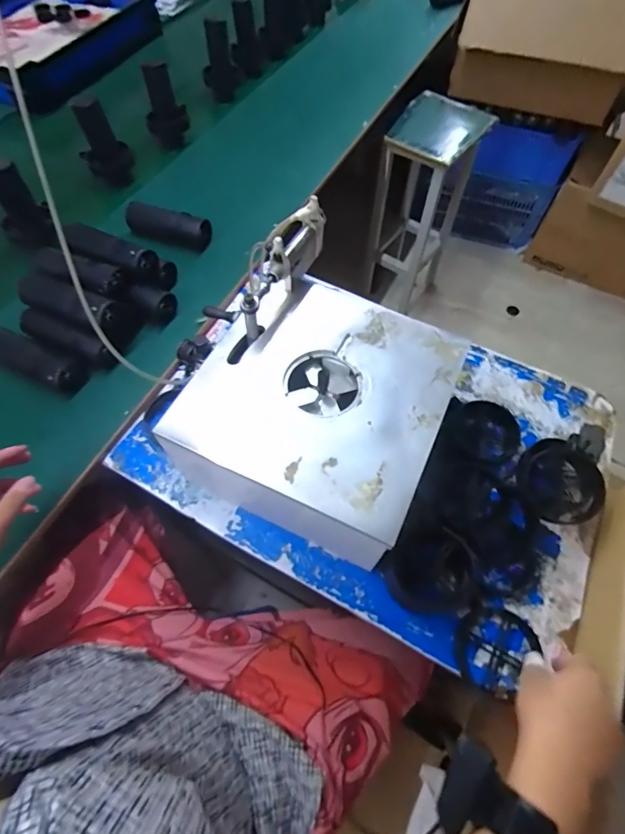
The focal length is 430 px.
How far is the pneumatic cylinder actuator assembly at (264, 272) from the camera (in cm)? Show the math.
Edges: (315, 195), (217, 320)
Real span ≈ 20.7 cm
Apparent span = √((315 - 217)² + (320 - 195)²) = 159 px
Depth = focal length × real span / apparent span = 430 × 20.7 / 159 = 56.0 cm
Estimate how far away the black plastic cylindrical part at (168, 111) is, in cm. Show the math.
Edges: (162, 62), (171, 150)
Real span ≈ 20.4 cm
Apparent span = √((171 - 162)² + (150 - 62)²) = 88 px
Depth = focal length × real span / apparent span = 430 × 20.4 / 88 = 99.7 cm
